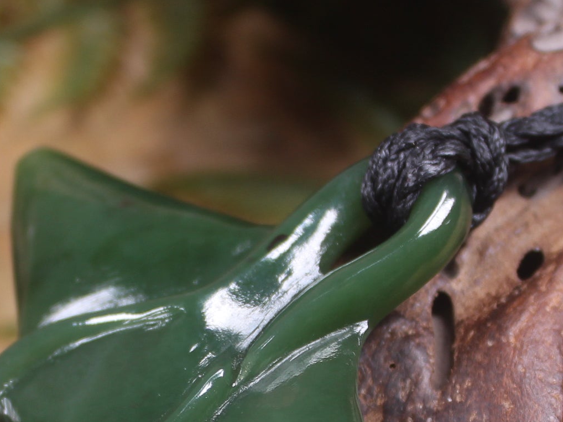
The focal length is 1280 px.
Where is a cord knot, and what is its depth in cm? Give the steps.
Location: (431, 162)
Opposite edges: (362, 189), (504, 145)
Apparent size = sqrt((504 - 362)^2 + (189 - 145)^2) = 149 px
True size: about 1.0 cm
Distance from the camera = focal length * true size / apparent size = 1280 * 1.0 / 149 = 8.6 cm
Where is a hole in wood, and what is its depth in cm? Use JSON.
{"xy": [443, 338], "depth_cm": 9.2}
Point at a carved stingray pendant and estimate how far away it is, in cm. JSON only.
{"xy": [203, 373], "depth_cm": 8.6}
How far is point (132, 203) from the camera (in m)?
0.097
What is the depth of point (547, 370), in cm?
8.7
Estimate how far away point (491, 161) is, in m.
0.089
